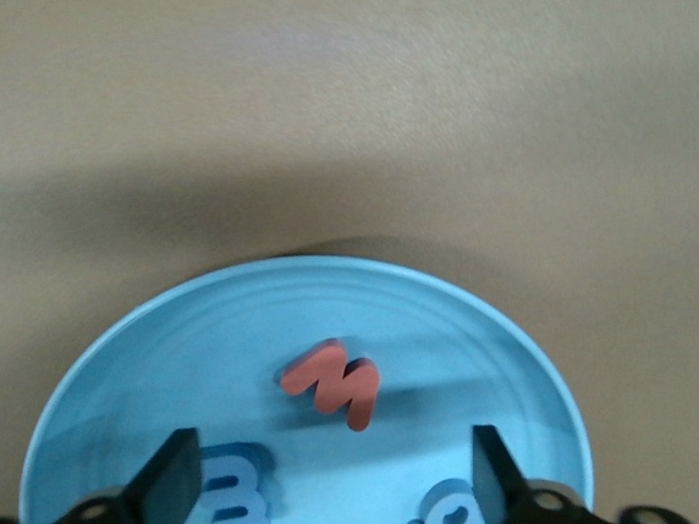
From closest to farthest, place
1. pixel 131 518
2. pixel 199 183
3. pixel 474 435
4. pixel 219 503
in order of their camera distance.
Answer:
1. pixel 131 518
2. pixel 474 435
3. pixel 199 183
4. pixel 219 503

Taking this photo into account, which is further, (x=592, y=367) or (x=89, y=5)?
(x=592, y=367)

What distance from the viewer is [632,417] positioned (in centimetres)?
18.8

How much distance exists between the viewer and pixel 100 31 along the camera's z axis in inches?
5.85

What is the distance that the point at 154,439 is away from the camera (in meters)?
0.178

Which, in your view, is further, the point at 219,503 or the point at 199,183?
the point at 219,503

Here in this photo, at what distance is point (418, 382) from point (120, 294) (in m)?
0.112

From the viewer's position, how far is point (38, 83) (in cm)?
15.1

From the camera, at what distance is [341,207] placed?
0.164 metres

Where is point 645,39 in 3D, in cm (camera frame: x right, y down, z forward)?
(10.0, -7.5, 15.4)

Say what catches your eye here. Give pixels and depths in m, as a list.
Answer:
- red letter (329,384): 0.171 m

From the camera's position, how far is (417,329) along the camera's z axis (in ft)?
0.561

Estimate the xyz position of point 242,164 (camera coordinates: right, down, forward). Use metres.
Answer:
(-0.036, -0.033, 0.160)

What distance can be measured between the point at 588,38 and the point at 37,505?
0.244 m

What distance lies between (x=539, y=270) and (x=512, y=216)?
0.076 feet

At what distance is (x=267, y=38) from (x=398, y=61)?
4.3 cm

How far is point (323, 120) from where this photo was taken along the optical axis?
157mm

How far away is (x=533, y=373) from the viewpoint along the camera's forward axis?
6.43 inches
